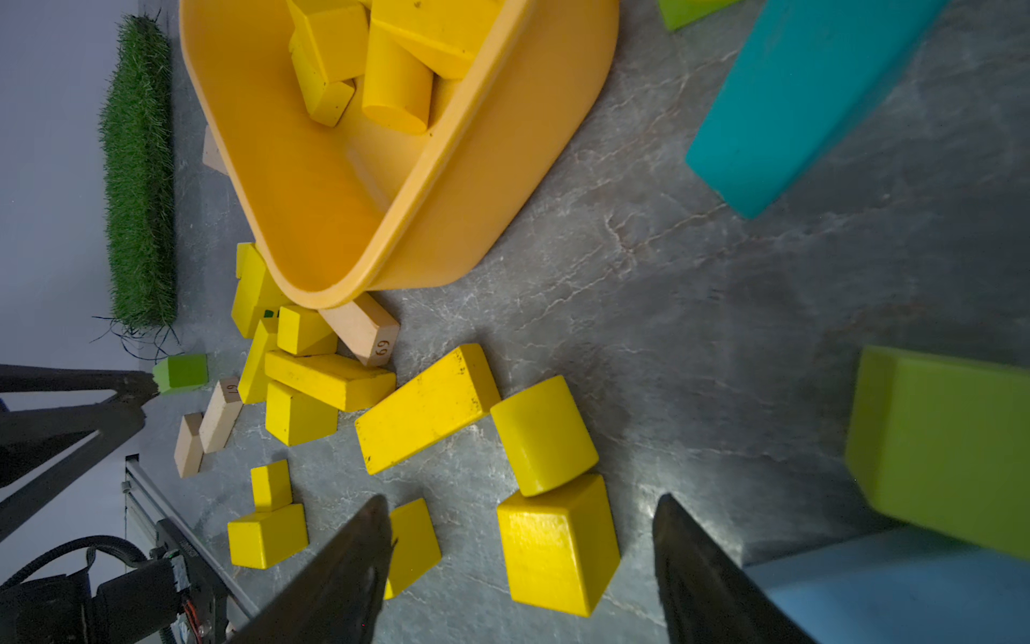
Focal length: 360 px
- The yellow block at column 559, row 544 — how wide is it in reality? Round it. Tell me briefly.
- Somewhere near 0.04 m.
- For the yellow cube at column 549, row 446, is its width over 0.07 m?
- No
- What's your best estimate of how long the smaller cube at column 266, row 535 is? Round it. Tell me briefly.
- Best guess, 0.06 m.
